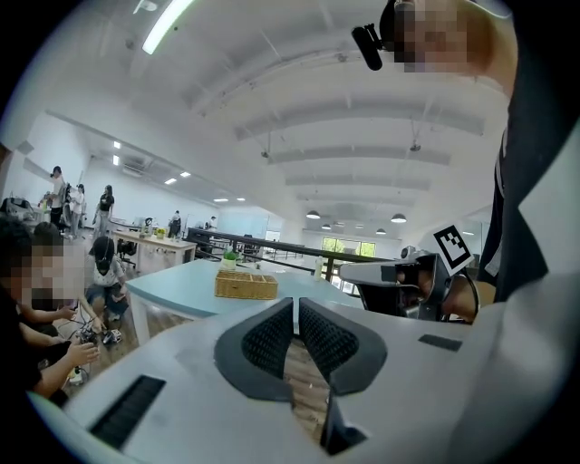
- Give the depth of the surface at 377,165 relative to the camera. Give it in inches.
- about 132.7 in
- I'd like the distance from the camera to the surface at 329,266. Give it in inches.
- about 53.6 in
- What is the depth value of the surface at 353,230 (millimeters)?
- about 5949 mm
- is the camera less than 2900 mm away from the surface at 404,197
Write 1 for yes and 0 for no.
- 0
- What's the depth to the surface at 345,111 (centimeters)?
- about 199.8 cm
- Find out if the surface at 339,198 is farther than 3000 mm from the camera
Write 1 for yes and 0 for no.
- 1
